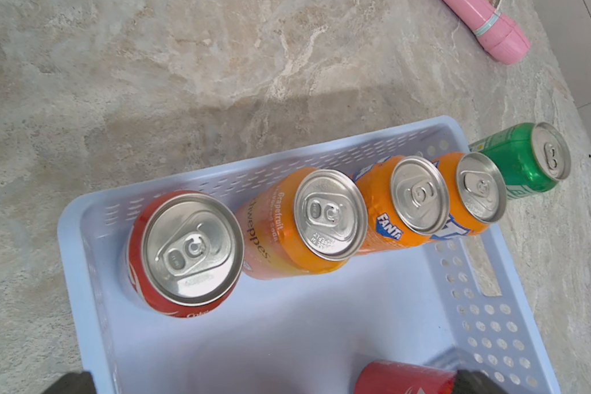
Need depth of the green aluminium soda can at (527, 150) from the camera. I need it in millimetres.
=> 344 mm.
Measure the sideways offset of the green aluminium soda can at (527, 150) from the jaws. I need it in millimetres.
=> Right: 226 mm.
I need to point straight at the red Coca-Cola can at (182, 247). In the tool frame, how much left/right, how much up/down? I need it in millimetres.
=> Left: 47 mm, down: 34 mm.
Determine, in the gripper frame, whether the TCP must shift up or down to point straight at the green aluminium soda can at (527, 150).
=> Down.
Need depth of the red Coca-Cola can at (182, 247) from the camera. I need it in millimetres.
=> 193 mm.
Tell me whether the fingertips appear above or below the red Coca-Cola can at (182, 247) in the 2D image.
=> Below.
